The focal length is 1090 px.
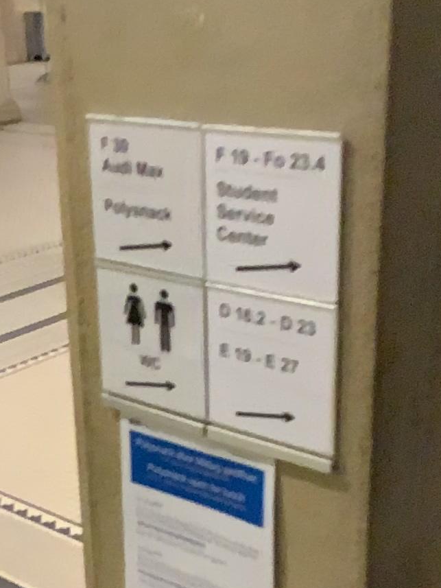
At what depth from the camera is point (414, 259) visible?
1.43m

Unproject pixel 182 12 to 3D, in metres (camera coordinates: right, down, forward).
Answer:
(-0.05, -0.37, 1.45)

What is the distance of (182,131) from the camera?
149 cm

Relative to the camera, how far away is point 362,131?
134cm

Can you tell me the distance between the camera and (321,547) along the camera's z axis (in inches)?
60.6

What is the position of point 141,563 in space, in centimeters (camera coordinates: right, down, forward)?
(-13, 44, 175)

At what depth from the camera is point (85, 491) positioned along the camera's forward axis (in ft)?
6.39

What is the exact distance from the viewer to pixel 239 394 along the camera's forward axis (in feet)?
5.08

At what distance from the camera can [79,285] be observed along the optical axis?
1.78 metres

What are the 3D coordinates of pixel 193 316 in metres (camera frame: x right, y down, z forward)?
(-0.04, 0.03, 1.56)

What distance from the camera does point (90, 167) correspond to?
1618 mm

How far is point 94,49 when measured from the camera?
1563 millimetres
